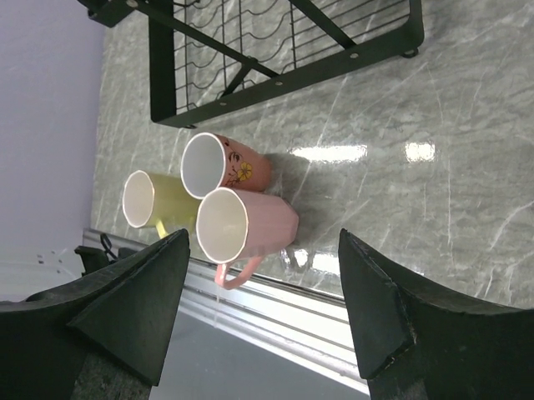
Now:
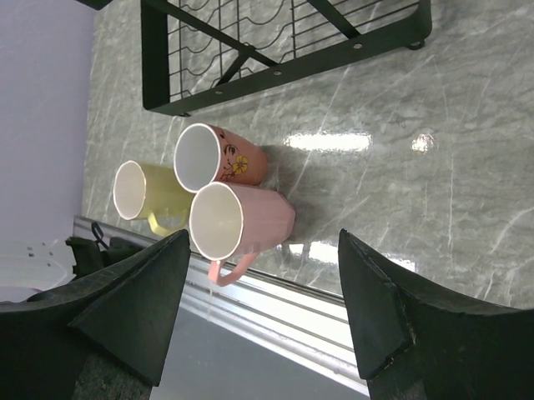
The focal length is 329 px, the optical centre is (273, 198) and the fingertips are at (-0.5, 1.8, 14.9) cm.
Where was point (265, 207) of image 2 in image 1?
[269, 211]
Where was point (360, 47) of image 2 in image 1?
[356, 57]
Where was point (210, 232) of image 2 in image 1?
[216, 236]
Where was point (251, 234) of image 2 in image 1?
[256, 238]
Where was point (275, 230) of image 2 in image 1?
[280, 234]
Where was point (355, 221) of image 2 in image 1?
[357, 223]
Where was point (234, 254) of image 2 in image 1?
[240, 257]
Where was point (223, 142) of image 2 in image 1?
[227, 150]
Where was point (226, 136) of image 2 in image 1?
[231, 144]
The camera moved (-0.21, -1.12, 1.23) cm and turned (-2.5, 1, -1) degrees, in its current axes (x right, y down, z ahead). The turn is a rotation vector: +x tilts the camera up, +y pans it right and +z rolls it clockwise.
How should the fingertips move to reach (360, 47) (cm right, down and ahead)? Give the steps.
Match in image 1: (356, 57)
Lens distortion: small
Without the rotation = (356, 57) rotated by (2.5, -1, 1) degrees = (354, 42)
Shift in x = 354 − 360 = -6 px, too small to triangulate
Depth ≈ 32.0 cm
Right of the camera = (x − centre x) × depth / focal length = (360 − 273) × 32.0 / 329 = 8.5 cm
Down from the camera = (y − centre y) × depth / focal length = (47 − 198) × 32.0 / 329 = -14.7 cm
From the fingertips = (right, down, depth) − fingertips = (8.5, -14.7, 32.0) − (-0.5, 1.8, 14.9) = (9.0, -16.5, 17.1) cm
Would closing now pinch that exact spot? no
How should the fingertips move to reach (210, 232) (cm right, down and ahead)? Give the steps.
Match in image 1: (216, 236)
Lens distortion: small
Without the rotation = (216, 236) rotated by (2.5, -1, 1) degrees = (210, 221)
Shift in y = 221 − 232 = -11 px
Pixels from centre = 221 − 198 = 23 px
Depth = (focal length × move down − pixels from centre × move ahead) / shift = (329 × (-1.12) − 23 × 1.23) / (-11) = (-368.48 − 28.29) / (-11) = -396.77 / (-11) = 36.1 cm
Right of the camera = (x − centre x) × depth / focal length = (210 − 273) × 36.1 / 329 = -6.9 cm
Down from the camera = (y − centre y) × depth / focal length = (232 − 198) × 36.1 / 329 = 3.7 cm
From the fingertips = (right, down, depth) − fingertips = (-6.9, 3.7, 36.1) − (-0.5, 1.8, 14.9) = (-6.4, 1.9, 21.2) cm
Would closing now pinch that exact spot? no
